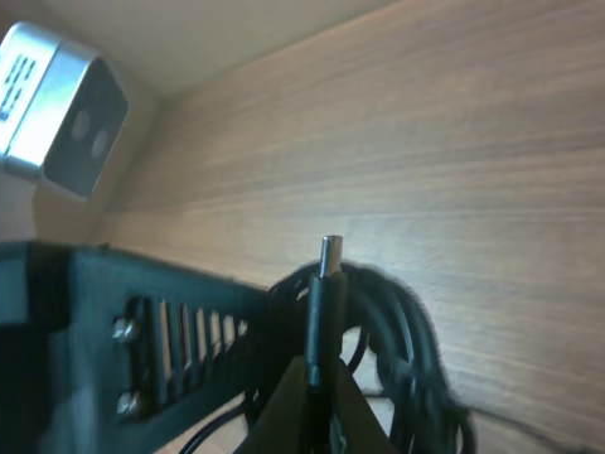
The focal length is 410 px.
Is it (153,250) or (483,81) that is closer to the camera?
(483,81)

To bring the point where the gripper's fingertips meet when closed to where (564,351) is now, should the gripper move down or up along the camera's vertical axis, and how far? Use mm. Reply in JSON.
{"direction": "down", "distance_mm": 33}

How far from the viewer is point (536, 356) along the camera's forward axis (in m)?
0.222

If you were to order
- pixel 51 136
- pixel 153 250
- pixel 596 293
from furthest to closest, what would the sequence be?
pixel 153 250, pixel 596 293, pixel 51 136

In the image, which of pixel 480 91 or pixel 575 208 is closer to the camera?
pixel 575 208

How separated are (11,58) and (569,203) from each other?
0.280 metres

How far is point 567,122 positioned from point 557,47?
0.243ft

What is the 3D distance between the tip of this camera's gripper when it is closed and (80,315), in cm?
6.8

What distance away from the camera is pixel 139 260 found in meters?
0.123

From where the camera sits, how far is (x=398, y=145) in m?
0.365

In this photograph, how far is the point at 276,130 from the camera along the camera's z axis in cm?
51.8

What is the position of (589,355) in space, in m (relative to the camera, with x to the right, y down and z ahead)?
(0.150, 0.067, 0.206)

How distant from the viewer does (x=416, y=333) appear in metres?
0.110

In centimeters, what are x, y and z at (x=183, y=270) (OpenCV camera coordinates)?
(-3.7, 1.4, 13.1)

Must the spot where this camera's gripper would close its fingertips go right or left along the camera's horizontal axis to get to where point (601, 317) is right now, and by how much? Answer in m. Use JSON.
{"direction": "right", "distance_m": 0.156}

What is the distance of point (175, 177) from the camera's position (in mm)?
659

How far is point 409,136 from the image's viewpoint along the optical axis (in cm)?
36.1

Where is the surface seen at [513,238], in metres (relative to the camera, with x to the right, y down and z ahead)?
(0.137, 0.008, 0.259)

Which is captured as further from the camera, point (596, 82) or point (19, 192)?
point (596, 82)

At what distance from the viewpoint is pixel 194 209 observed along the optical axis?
56.5 cm

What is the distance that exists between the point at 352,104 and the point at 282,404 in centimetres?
40.7

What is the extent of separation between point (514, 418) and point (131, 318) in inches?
8.09

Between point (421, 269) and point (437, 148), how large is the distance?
0.352 ft

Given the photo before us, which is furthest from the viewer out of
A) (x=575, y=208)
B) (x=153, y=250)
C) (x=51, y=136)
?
(x=153, y=250)

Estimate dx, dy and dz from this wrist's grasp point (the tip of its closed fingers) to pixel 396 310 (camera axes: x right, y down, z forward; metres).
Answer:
(0.023, -0.010, 0.023)

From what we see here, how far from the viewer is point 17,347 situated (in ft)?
0.329

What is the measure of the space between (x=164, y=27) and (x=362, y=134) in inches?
17.93
